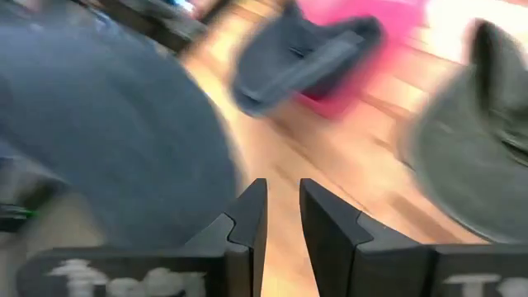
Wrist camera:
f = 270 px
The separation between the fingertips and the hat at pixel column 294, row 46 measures 38.2 centimeters.
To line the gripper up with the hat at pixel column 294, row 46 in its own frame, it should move 4.0 centimeters right and 5.9 centimeters up.
